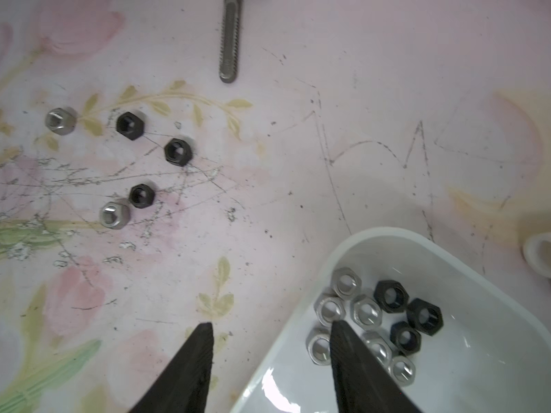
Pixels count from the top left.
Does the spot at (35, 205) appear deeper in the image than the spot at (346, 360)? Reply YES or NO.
YES
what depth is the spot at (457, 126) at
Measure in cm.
23.5 cm
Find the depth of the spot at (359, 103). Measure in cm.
24.1 cm
